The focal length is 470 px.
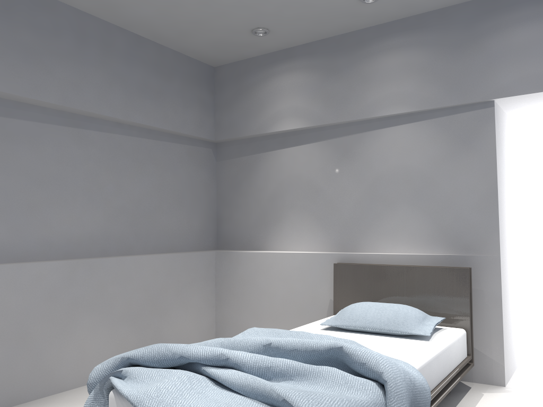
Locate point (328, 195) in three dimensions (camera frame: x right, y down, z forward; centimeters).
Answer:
(49, -7, 408)

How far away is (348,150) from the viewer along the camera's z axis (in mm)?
3988

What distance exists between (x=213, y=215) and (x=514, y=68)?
9.63 ft

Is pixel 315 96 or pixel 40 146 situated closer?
pixel 40 146

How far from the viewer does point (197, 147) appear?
4.63 m

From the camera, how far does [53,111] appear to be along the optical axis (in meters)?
3.43

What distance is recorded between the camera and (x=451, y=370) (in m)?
2.80

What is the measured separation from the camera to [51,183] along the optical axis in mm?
3388

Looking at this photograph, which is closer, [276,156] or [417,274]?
[417,274]

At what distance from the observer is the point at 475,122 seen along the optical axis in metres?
3.41

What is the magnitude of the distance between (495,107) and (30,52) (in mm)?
3247

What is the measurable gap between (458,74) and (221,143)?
2.35m

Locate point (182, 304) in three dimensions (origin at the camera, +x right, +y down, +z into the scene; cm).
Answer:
(-78, 88, 410)

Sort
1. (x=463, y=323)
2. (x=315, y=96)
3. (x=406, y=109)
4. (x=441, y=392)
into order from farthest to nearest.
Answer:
(x=315, y=96), (x=406, y=109), (x=463, y=323), (x=441, y=392)

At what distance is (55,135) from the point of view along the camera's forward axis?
3.43 metres

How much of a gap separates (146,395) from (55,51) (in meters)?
2.59

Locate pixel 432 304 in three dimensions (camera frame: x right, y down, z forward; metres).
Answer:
(1.13, 0.71, 3.31)

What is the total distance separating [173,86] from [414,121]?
7.01 feet

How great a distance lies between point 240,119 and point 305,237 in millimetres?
1317

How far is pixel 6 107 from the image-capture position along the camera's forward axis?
10.4 ft

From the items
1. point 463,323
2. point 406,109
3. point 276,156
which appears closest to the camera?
point 463,323

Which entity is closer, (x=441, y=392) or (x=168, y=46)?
(x=441, y=392)

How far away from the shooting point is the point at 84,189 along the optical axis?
3.61 m
